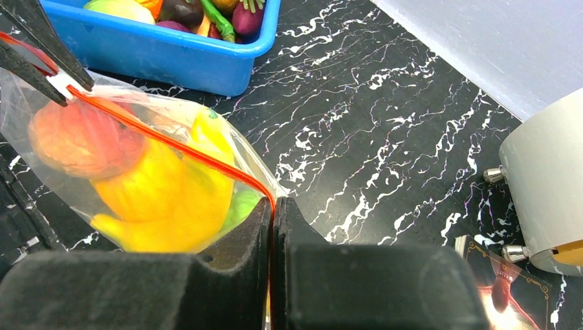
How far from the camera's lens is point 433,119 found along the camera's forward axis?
52.5 cm

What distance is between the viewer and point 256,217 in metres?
0.117

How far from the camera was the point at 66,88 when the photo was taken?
14.7cm

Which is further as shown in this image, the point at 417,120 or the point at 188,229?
the point at 417,120

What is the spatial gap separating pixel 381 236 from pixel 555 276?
27.0 cm

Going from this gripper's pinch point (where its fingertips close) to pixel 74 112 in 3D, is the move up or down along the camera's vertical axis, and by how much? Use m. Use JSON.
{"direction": "up", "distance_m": 0.047}

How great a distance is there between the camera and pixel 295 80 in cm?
50.5

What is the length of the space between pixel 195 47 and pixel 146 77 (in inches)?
5.64

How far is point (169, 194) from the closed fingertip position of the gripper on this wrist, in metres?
0.070

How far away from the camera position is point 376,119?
0.500 meters

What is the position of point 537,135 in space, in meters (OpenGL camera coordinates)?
(0.310, 0.042, -0.371)

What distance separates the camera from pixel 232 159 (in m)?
0.153

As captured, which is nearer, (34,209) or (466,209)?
(34,209)

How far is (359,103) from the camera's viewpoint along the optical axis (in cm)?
50.9

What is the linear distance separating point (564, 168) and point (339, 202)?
260 mm

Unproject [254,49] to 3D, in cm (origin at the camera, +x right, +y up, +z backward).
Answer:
(-4.3, 13.9, -34.8)

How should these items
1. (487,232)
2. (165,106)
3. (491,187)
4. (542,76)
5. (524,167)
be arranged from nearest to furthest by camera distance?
(165,106)
(524,167)
(487,232)
(491,187)
(542,76)

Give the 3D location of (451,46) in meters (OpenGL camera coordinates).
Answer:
(0.325, 0.248, -0.603)

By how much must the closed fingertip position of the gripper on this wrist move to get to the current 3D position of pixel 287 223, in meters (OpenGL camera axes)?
(0.006, -0.003, 0.041)

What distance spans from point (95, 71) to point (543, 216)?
2.070 feet

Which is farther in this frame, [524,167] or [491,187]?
[491,187]

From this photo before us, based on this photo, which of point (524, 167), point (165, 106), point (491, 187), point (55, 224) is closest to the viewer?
point (165, 106)

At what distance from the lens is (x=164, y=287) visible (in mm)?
32

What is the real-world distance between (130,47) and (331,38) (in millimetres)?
356

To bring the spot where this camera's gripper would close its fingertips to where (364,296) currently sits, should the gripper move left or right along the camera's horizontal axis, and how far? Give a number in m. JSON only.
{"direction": "right", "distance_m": 0.016}

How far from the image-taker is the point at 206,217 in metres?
0.182

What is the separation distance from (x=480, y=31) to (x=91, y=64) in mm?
668
